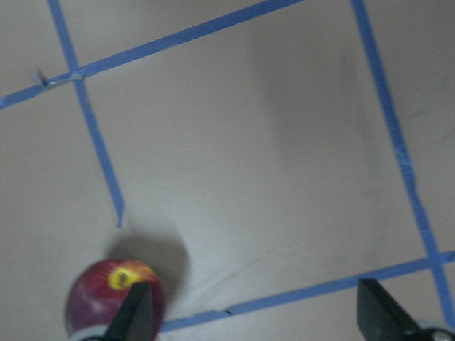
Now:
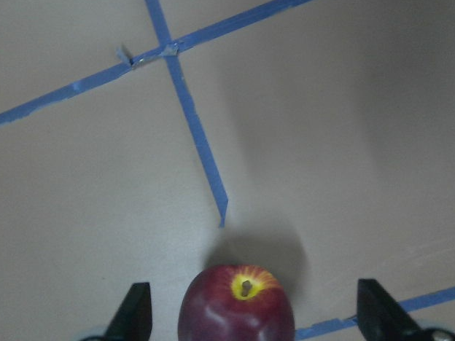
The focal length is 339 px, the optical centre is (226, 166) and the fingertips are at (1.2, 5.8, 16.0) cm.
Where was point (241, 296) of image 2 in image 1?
[116, 286]
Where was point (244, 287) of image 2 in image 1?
[120, 278]
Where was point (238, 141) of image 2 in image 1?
[133, 155]
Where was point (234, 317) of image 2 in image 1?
[108, 303]
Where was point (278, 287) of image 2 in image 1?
[151, 280]
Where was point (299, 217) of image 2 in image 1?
[183, 221]
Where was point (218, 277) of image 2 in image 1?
[99, 269]
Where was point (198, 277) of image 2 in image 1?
[86, 270]
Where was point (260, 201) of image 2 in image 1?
[151, 206]
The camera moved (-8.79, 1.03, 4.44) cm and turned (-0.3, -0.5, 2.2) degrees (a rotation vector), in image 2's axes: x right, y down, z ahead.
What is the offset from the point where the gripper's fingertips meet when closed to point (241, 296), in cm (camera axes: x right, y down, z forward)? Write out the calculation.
Same point in image 1: (116, 286)
Lens distortion: small
With the camera's turn undone = (116, 286) rotated by (0.3, 0.5, -2.2) degrees = (124, 288)
Parallax in x = 124 - 241 = -117 px
Pixels from centre = 124 - 226 = -102 px
Depth = (focal length * move right - pixels from centre * move ahead) / parallax = (339 * (-8.79) - (-102) * 4.44) / (-117) = (-2979.81 - (-452.88)) / (-117) = -2526.93 / (-117) = 21.6 cm
Right of the camera = (x - centre x) * depth / focal length = (241 - 226) * 21.6 / 339 = 1.0 cm
Down from the camera = (y - centre y) * depth / focal length = (296 - 166) * 21.6 / 339 = 8.3 cm
From the fingertips = (right, down, depth) - fingertips = (1.0, 8.3, 21.6) - (1.2, 5.8, 16.0) = (-0.2, 2.5, 5.6) cm
Between the fingers? no
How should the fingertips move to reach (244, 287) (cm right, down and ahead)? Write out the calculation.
Same point in image 1: (120, 278)
Lens distortion: small
With the camera's turn undone = (120, 278) rotated by (0.3, 0.5, -2.2) degrees = (128, 280)
Parallax in x = 128 - 244 = -116 px
Pixels from centre = 128 - 226 = -98 px
Depth = (focal length * move right - pixels from centre * move ahead) / parallax = (339 * (-8.79) - (-98) * 4.44) / (-116) = (-2979.81 - (-435.12)) / (-116) = -2544.69 / (-116) = 21.9 cm
Right of the camera = (x - centre x) * depth / focal length = (244 - 226) * 21.9 / 339 = 1.2 cm
Down from the camera = (y - centre y) * depth / focal length = (287 - 166) * 21.9 / 339 = 7.8 cm
From the fingertips = (right, down, depth) - fingertips = (1.2, 7.8, 21.9) - (1.2, 5.8, 16.0) = (0.0, 2.0, 5.9) cm
Between the fingers? no
